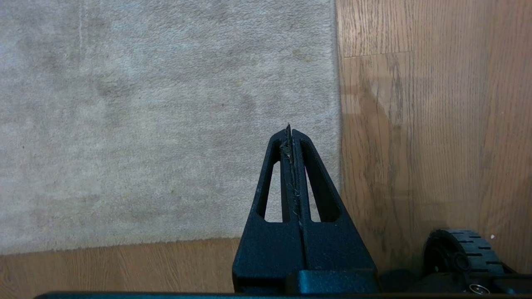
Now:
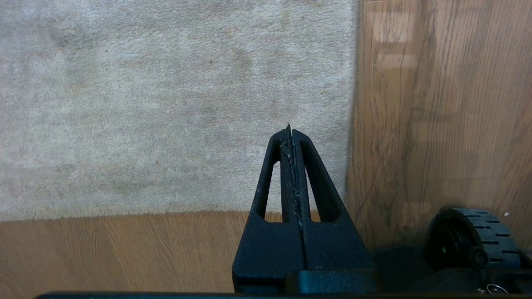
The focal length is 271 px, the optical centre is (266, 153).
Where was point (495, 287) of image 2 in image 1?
[477, 287]
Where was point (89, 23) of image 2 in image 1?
[129, 77]
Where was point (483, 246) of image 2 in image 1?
[468, 257]
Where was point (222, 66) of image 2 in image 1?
[231, 108]
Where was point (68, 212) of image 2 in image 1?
[86, 243]
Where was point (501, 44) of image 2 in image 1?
[453, 87]
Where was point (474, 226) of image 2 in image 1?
[458, 240]
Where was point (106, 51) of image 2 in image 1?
[139, 98]
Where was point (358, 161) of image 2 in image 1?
[350, 187]
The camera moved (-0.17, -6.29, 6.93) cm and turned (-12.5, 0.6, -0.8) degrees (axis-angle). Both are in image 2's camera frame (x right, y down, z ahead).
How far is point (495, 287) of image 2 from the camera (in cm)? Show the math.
Same point in image 1: (477, 287)
Lens distortion: small
Corrected for the turn = (477, 287) rotated by (12.5, -0.6, 0.8) degrees = (455, 221)
Shift in y = 221 − 287 = -66 px
Pixels from centre = 221 − 153 = 68 px
Depth = (focal length × move down − pixels from centre × move ahead) / shift = (271 × (-6.29) − 68 × 6.93) / (-66) = (-1704.59 − 471.24) / (-66) = -2175.83 / (-66) = 33.0 cm
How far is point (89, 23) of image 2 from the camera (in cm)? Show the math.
Same point in image 1: (129, 77)
Lens distortion: small
Corrected for the turn = (129, 77) rotated by (12.5, -0.6, 0.8) degrees = (114, 5)
Shift in x = 114 − 89 = 25 px
Pixels from centre = 114 − 266 = -152 px
Depth = (focal length × move right − pixels from centre × move ahead) / shift = (271 × (-0.17) − (-152) × 6.93) / 25 = (-46.07 − (-1053.36)) / 25 = 1007.29 / 25 = 40.3 cm
